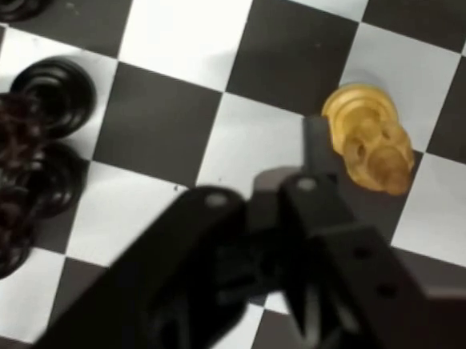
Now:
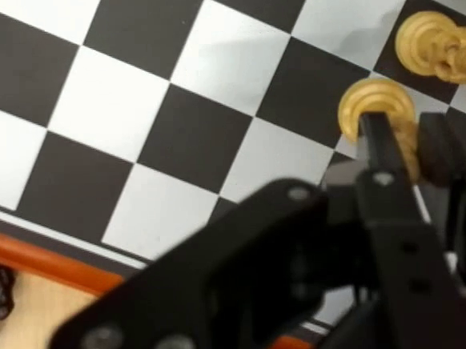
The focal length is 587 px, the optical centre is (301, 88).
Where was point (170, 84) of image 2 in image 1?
[264, 310]
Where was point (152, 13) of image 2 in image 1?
hidden
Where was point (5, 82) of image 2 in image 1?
hidden
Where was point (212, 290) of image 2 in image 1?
on the gripper
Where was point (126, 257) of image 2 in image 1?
out of view
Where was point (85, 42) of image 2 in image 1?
hidden
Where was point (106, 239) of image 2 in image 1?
out of view
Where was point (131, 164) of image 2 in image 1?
out of view
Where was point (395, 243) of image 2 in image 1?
on the gripper
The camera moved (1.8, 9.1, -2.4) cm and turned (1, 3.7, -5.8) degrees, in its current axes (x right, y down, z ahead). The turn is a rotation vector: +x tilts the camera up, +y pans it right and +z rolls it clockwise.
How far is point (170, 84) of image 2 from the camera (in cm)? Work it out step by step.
Match in image 1: (264, 310)
Lens distortion: small
Without the rotation = (264, 310) rotated by (-1, -3.7, 5.8) degrees = (202, 317)
Parallax in y = 317 - 84 = 233 px
Pixels from centre = 317 - 88 = 229 px
Depth = (focal length × move down - pixels from centre × move ahead) / parallax = (587 × 9.1 - 229 × (-2.4)) / 233 = (5341.7 - (-549.6)) / 233 = 5891.3 / 233 = 25.3 cm
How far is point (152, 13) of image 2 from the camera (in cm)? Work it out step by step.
Match in image 1: hidden, so can't triangulate
Estimated depth ≈ 24.7 cm
